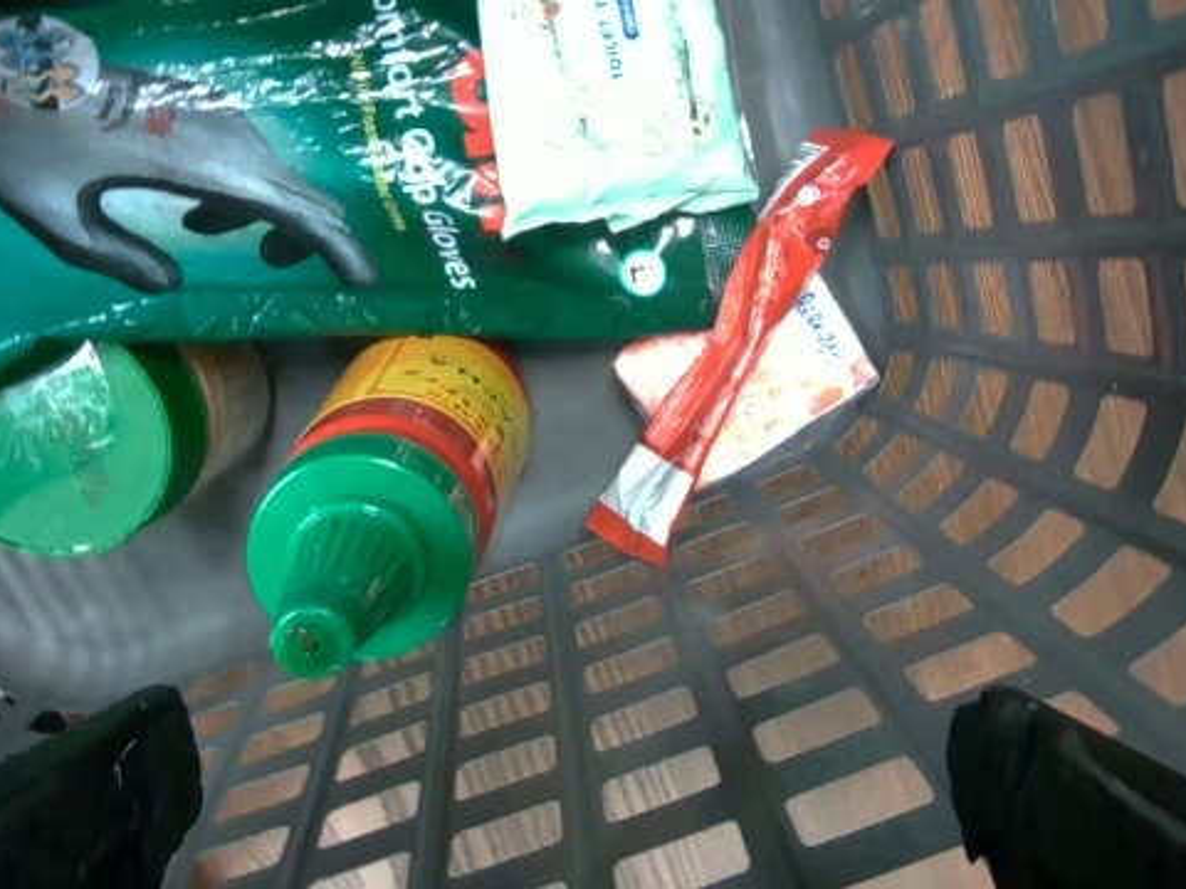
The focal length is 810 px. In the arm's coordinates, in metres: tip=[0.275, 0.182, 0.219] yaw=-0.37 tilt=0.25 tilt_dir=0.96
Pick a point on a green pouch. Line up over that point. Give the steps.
Green pouch: pixel (124, 171)
Spot straight below the gripper: (550, 421)
Gap right in the image ≈ -0.116 m
Gap up in the image ≈ 0.080 m
Image right, in the arm's axes = (cos(yaw), sin(yaw)) = (cos(-0.37), sin(-0.37)) = (0.932, -0.362)
Image up, in the arm's axes = (-sin(yaw), cos(yaw)) = (0.362, 0.932)
Move = gap right × image right + gap up × image up = -0.116 × (0.932, -0.362) + 0.080 × (0.362, 0.932) = (-0.079, 0.117) m
Target = tip + move = (0.275, 0.182) + (-0.079, 0.117) = (0.196, 0.299) m
Distance to move = √((-0.079)² + 0.117²) = 0.141 m
Already lined up (within 0.02 m)? 0.141 ≥ 0.02, so no
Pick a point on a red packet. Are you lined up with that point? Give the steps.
Red packet: pixel (838, 161)
Spot straight below the gripper: (550, 421)
Gap right in the image ≈ 0.088 m
Gap up in the image ≈ 0.088 m
Image right, in the arm's axes = (cos(yaw), sin(yaw)) = (cos(-0.37), sin(-0.37)) = (0.932, -0.362)
Image up, in the arm's axes = (-sin(yaw), cos(yaw)) = (0.362, 0.932)
Move = gap right × image right + gap up × image up = 0.088 × (0.932, -0.362) + 0.088 × (0.362, 0.932) = (0.114, 0.050) m
Target = tip + move = (0.275, 0.182) + (0.114, 0.050) = (0.389, 0.232) m
Distance to move = √(0.114² + 0.050²) = 0.124 m
Lined up (within 0.02 m)? 0.124 ≥ 0.02, so no
